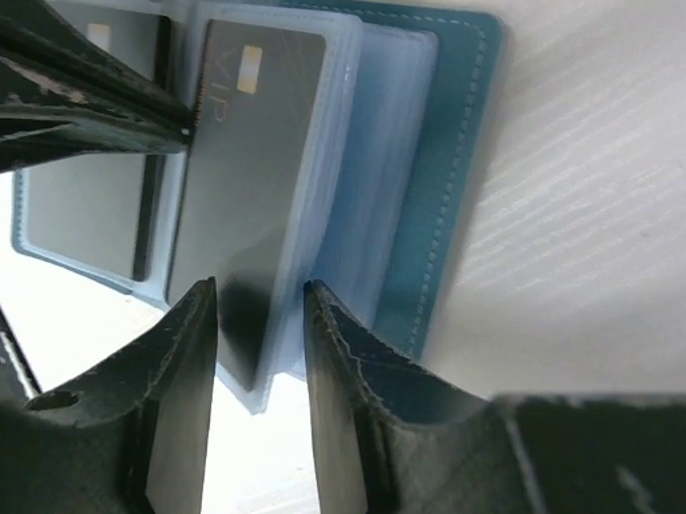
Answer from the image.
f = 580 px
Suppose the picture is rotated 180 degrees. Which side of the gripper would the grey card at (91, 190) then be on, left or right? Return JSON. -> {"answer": "right"}
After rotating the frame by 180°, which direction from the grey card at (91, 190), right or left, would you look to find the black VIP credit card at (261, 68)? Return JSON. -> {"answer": "left"}
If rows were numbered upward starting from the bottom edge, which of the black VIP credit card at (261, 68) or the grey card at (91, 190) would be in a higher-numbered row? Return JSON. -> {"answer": "the black VIP credit card"}
